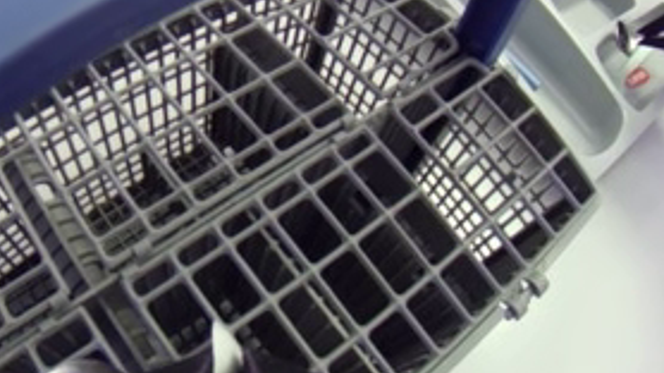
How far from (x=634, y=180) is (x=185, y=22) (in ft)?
1.092

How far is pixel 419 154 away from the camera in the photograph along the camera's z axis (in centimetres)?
17.8

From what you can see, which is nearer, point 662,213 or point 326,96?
point 326,96

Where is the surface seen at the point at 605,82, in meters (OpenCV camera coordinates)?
(0.193, -0.073, 0.340)

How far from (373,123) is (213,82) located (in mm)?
52

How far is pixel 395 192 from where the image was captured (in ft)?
0.545

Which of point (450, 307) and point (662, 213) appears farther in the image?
point (662, 213)

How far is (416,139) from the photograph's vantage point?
17.1cm

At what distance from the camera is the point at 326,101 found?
17.0 cm

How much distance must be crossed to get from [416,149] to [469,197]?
0.078 ft

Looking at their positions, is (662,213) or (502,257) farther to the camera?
(662,213)

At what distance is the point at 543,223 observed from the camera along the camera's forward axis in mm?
170

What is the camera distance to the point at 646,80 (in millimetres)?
413

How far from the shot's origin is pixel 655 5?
1.356 ft

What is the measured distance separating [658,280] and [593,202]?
0.700 feet

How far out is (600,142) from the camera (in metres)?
0.350

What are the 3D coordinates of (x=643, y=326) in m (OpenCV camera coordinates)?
(0.208, 0.085, 0.306)

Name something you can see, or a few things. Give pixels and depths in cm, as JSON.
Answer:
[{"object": "blue arched handle", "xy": [94, 8], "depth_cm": 5.6}]
